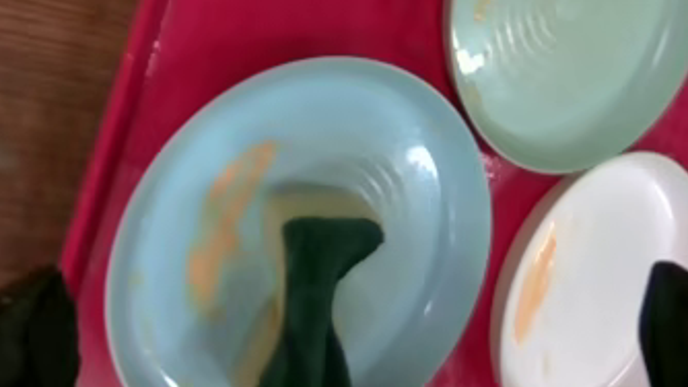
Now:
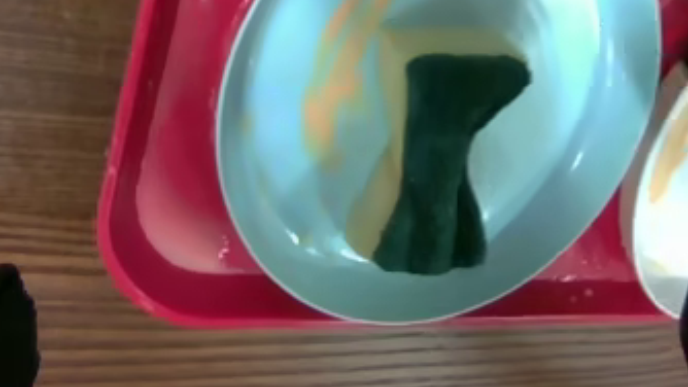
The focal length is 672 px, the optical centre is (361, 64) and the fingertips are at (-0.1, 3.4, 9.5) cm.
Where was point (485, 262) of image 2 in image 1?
out of view
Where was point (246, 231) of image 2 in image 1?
[128, 381]
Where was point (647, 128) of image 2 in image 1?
[485, 280]
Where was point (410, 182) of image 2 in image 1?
[289, 329]
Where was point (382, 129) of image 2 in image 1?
[266, 281]
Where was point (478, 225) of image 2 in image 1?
[343, 368]
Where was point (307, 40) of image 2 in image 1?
[192, 202]
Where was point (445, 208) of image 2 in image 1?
[315, 353]
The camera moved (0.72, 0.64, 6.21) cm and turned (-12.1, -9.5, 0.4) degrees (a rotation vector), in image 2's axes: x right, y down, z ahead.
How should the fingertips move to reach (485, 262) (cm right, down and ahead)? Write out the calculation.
Same point in image 1: out of view, so can't triangulate
Estimated depth ~ 29.1 cm
Right of the camera = (x - centre x) * depth / focal length = (485 - 361) * 29.1 / 672 = 5.4 cm
Down from the camera = (y - centre y) * depth / focal length = (262 - 64) * 29.1 / 672 = 8.6 cm
Offset = (right, down, depth) - fingertips = (5.4, 8.6, 29.1) - (-0.1, 3.4, 9.5) = (5.5, 5.2, 19.6) cm
If I closed now, would that point be between the fingertips? no
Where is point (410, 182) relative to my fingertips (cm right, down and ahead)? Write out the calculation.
Same point in image 1: (289, 329)
Lens distortion: small, but the parallax is too slight for a reliable depth
Estimated depth ~ 26.4 cm
Right of the camera = (x - centre x) * depth / focal length = (410 - 361) * 26.4 / 672 = 1.9 cm
Down from the camera = (y - centre y) * depth / focal length = (182 - 64) * 26.4 / 672 = 4.6 cm
Offset = (right, down, depth) - fingertips = (1.9, 4.6, 26.4) - (-0.1, 3.4, 9.5) = (2.0, 1.2, 16.9) cm
If I closed now, would that point be between the fingertips? no
